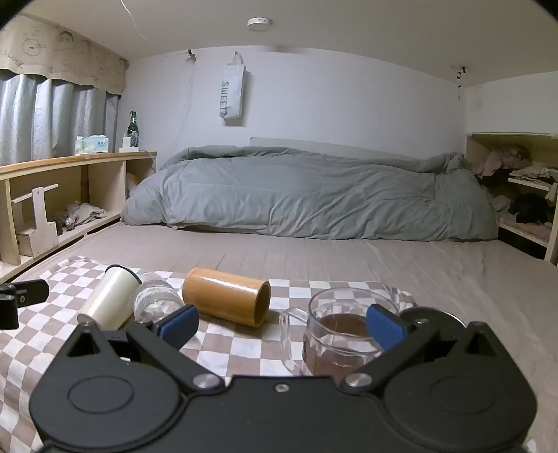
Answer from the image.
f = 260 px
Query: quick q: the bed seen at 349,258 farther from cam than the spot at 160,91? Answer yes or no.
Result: No
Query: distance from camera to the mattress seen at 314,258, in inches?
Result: Around 34in
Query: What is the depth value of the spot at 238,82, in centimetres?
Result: Around 115cm
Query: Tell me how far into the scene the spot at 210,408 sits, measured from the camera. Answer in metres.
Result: Around 0.05m
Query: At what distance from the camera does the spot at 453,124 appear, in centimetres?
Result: Around 129cm
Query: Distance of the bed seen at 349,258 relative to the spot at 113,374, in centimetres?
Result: Around 87cm
